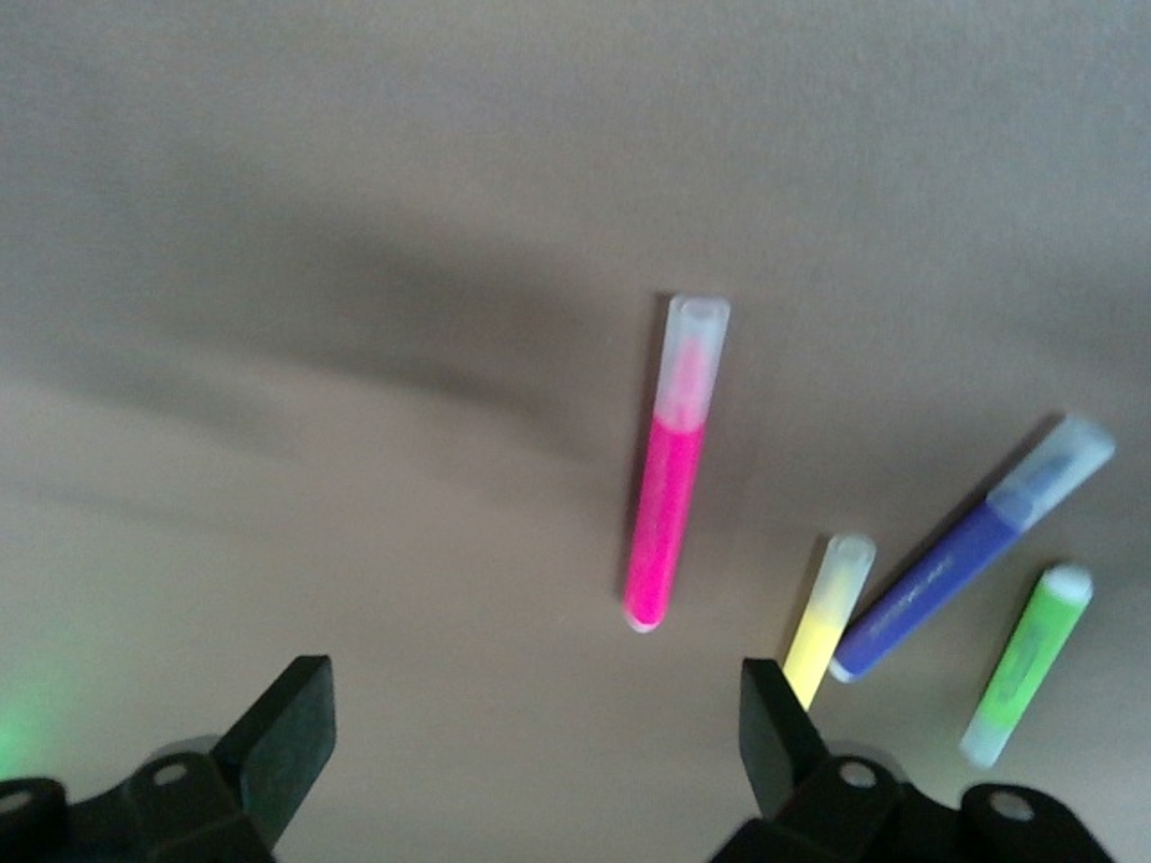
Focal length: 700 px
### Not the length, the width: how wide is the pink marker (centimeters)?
1.5

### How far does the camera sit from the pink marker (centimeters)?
21.3

